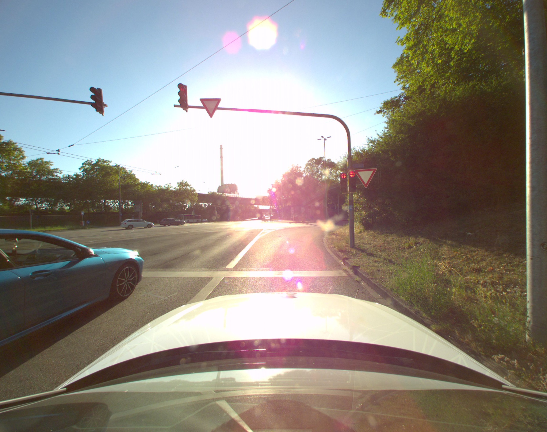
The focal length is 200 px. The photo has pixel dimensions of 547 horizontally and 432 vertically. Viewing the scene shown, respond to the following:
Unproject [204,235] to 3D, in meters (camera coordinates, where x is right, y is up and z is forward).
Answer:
(-5.59, -1.60, 15.68)

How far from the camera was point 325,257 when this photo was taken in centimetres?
731

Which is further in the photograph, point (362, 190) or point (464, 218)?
point (362, 190)

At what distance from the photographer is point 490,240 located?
5.10 meters

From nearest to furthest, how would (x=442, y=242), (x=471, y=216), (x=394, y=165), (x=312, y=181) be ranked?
1. (x=442, y=242)
2. (x=471, y=216)
3. (x=394, y=165)
4. (x=312, y=181)

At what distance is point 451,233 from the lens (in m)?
6.40

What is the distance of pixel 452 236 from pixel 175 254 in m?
9.62

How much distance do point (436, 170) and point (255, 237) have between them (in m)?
10.2

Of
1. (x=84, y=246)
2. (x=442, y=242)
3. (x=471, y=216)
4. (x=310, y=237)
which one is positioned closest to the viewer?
(x=84, y=246)

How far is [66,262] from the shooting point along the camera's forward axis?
9.34 ft

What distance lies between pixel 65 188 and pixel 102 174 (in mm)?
18294

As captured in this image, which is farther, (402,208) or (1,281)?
(402,208)

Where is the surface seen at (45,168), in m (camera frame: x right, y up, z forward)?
(-57.96, 11.42, 51.25)

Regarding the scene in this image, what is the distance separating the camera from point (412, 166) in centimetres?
873

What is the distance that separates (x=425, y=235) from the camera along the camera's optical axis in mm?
7113

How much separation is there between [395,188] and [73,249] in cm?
1084

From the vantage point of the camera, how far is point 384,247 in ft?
24.8

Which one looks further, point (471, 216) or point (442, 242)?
point (471, 216)

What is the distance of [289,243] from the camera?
421 inches

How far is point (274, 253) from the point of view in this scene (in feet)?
26.2

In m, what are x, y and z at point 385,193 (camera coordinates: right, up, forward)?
(5.04, 0.99, 9.53)

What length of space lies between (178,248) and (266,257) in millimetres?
5032

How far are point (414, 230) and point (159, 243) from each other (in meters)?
12.9
